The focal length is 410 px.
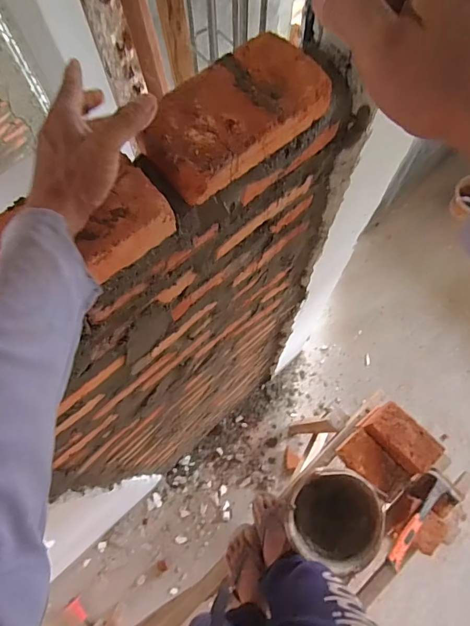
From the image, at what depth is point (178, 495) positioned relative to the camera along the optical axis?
194.6 centimetres

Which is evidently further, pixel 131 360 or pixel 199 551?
pixel 199 551

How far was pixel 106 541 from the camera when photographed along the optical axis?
1.850m

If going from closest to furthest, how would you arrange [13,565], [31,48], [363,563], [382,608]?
[13,565] < [363,563] < [31,48] < [382,608]

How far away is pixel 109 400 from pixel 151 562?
1.521 metres

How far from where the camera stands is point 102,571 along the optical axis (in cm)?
180.5

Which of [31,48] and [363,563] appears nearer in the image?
[363,563]

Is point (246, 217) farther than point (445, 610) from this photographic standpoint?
No

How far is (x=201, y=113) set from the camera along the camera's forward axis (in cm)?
40.4

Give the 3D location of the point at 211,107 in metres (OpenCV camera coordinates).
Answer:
(-0.023, -0.205, 0.406)

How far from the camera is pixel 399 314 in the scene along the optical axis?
2.260m

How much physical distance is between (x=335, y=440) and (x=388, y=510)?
24.2 centimetres

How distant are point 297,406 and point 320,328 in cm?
43.5

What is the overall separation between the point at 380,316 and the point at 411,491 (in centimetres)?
122.4

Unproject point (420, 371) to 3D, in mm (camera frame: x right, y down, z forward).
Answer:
(997, 314, 2201)

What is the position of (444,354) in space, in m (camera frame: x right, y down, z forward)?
(1.121, 0.222, 2.191)

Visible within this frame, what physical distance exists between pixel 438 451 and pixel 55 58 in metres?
1.671

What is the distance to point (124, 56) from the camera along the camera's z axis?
1.190 m

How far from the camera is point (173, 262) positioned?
1.574 ft

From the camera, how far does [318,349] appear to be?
86.74 inches

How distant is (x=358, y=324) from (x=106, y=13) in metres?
1.756

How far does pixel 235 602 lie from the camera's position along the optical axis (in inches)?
42.86

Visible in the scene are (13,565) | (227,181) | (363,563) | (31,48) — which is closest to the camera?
(13,565)
